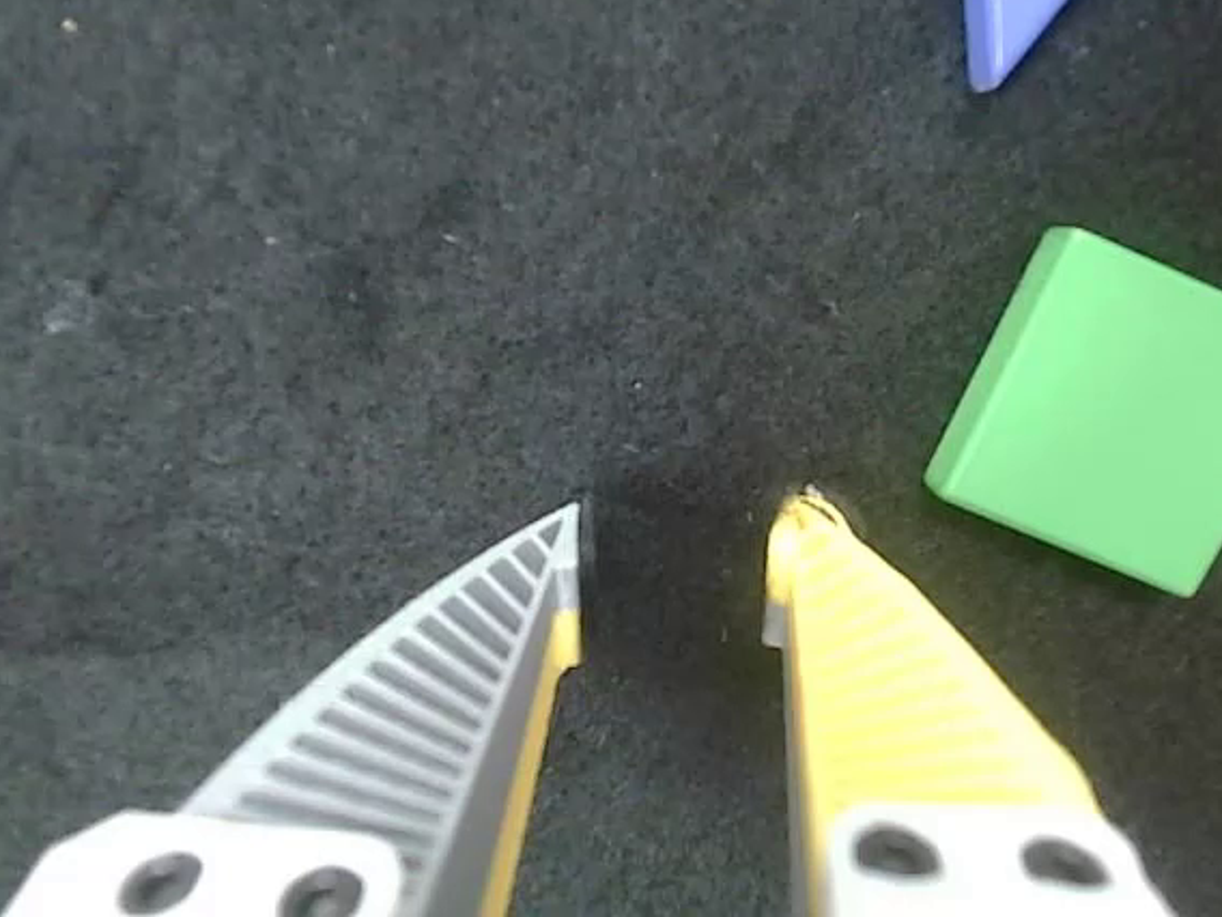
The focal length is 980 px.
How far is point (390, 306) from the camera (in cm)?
13.6
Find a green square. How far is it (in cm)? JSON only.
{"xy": [1130, 412], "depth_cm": 12.7}
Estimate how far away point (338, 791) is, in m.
0.09
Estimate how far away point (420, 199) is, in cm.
13.3
